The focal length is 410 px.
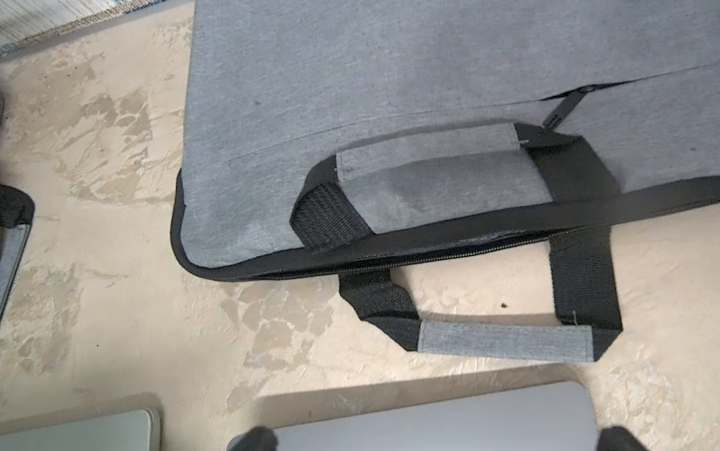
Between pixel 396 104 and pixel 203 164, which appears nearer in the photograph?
pixel 396 104

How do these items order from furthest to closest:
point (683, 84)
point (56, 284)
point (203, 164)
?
1. point (56, 284)
2. point (203, 164)
3. point (683, 84)

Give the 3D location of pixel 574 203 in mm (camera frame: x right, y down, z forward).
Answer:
(121, -11, 215)

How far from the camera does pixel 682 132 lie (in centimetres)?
20.1

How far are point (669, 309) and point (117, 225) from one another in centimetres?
41.6

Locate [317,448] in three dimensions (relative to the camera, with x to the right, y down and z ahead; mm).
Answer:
(-24, 129, 268)

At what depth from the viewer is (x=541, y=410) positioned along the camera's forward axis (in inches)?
8.70

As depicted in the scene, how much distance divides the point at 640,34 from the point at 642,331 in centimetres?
16.6

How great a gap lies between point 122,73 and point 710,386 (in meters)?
0.522

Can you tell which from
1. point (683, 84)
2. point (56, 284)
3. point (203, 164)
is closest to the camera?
point (683, 84)

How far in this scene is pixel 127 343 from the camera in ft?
1.154

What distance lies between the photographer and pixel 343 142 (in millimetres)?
274

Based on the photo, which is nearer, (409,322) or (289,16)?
(409,322)

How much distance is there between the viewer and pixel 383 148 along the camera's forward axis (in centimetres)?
24.6

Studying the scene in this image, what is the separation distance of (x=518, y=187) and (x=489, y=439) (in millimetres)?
136

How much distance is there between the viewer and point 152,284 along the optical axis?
0.358 meters

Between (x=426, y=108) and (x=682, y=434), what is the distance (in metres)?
0.225

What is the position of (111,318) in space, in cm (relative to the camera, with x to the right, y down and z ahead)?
(-18.6, 6.7, 36.4)

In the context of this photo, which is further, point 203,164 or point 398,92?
point 203,164

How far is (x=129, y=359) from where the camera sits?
0.347 m

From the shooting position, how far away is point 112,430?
1.060ft

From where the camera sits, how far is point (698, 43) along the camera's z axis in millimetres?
211

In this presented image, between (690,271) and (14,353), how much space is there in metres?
0.501
